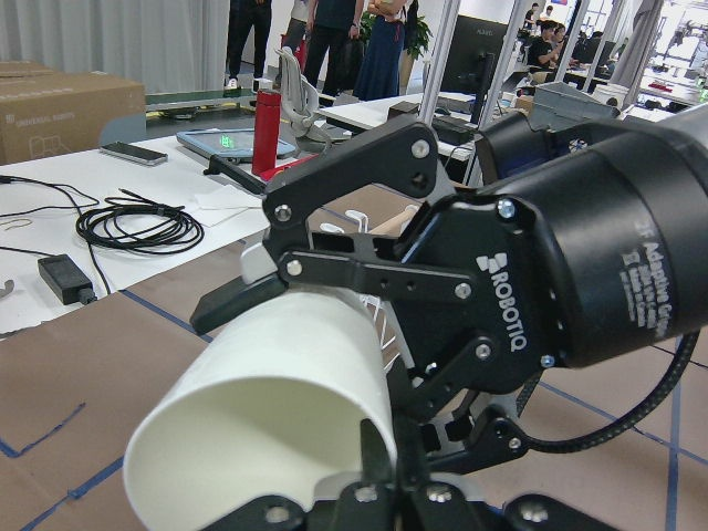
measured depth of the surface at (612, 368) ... 77 cm
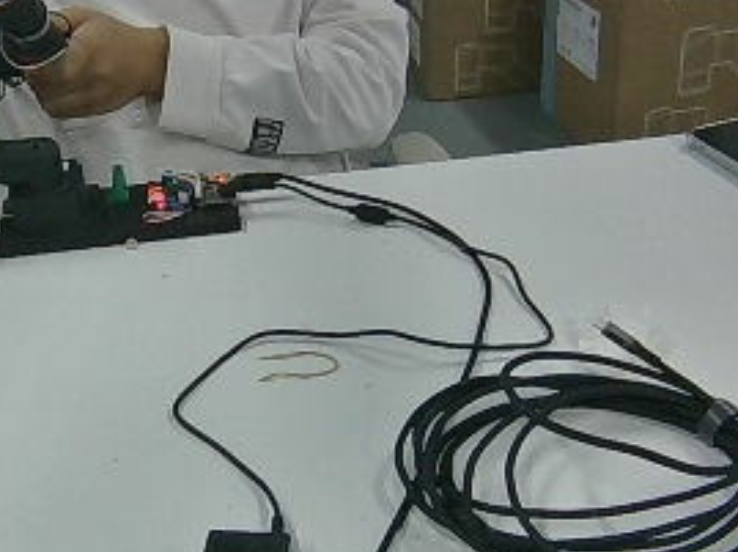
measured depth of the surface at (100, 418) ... 81 cm
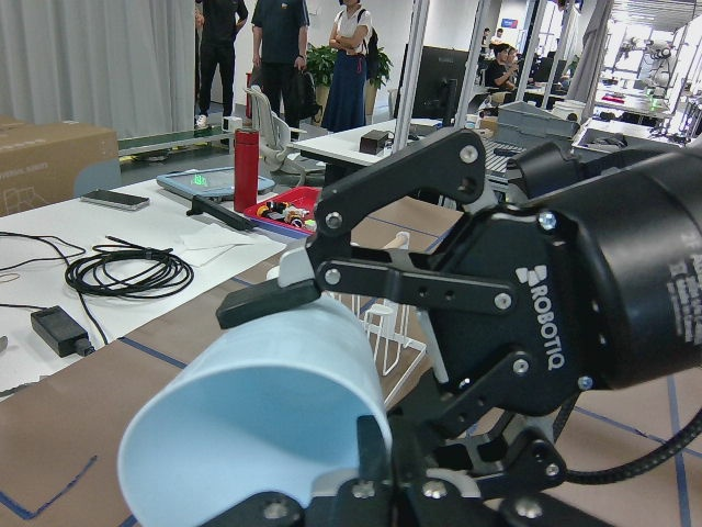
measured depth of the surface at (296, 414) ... 20 cm
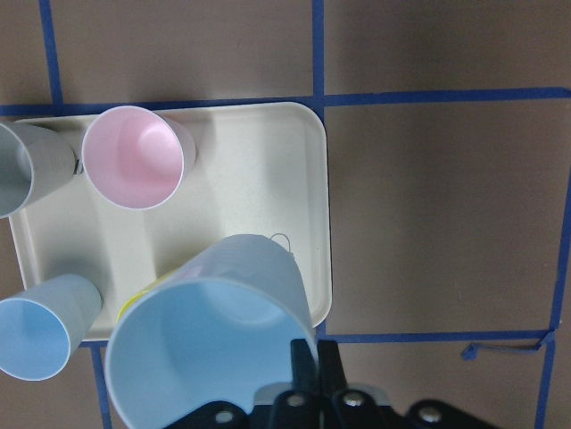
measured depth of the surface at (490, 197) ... 39 cm
